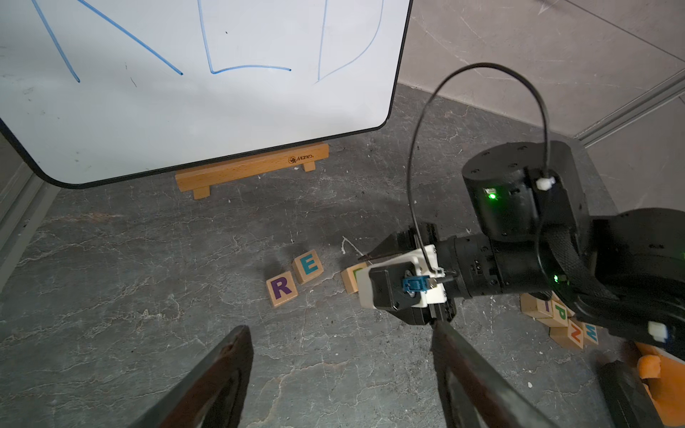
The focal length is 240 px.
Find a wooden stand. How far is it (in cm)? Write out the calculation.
Location: (196, 179)
Edge pixels: (178, 187), (328, 152)
Size in the image = sqrt((328 - 178)**2 + (187 - 152)**2) = 154 px
Real size ~ 18.9 cm
Depth = focal length * real size / size in the image = 240 * 18.9 / 154 = 29.5 cm
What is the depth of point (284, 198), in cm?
35.6
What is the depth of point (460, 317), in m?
0.364
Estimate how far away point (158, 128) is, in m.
0.245
